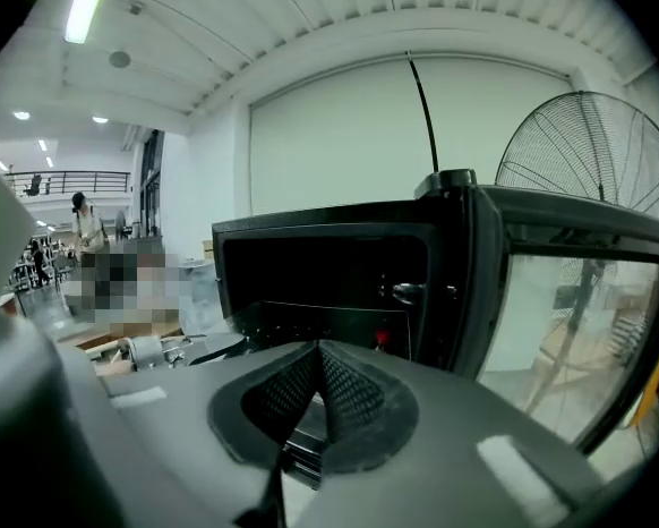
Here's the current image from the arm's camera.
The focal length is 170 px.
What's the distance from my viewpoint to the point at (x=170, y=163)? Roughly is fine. 226cm.
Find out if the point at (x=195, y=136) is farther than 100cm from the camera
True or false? True.
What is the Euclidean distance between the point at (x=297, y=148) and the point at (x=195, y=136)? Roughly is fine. 198cm.
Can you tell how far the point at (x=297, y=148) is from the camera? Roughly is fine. 151cm.
